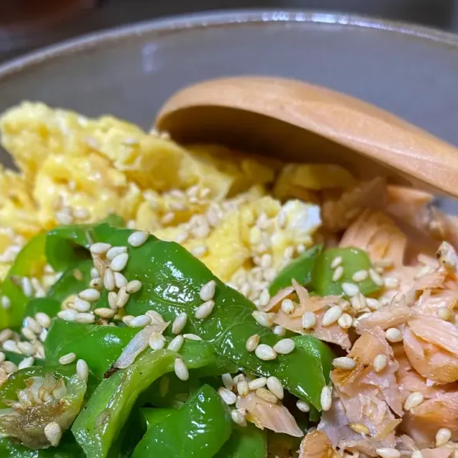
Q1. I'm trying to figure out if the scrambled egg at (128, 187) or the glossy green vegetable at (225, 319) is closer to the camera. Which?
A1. The glossy green vegetable

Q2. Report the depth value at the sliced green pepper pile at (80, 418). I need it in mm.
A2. 177 millimeters

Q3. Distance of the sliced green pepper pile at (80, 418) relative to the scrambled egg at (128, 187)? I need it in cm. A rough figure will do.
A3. 8 centimeters

